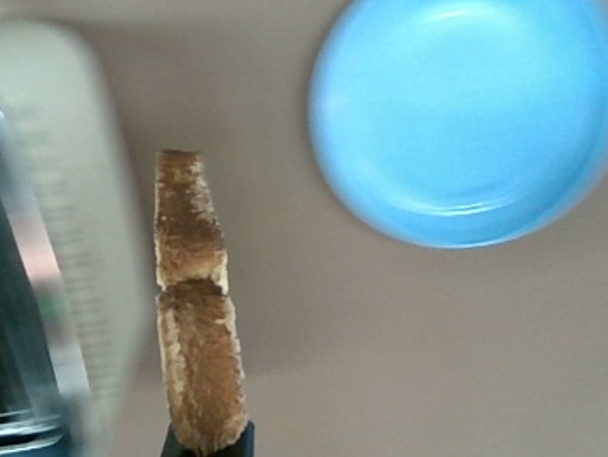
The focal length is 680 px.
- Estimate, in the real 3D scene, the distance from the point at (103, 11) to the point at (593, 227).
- I'd say 381 millimeters.
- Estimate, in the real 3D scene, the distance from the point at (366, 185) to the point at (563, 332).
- I'd say 201 millimeters.
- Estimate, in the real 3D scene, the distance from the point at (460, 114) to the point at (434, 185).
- I'd say 53 millimeters.
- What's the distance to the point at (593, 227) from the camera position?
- It's roughly 509 millimeters from the lens.
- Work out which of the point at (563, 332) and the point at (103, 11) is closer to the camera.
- Closer: the point at (103, 11)
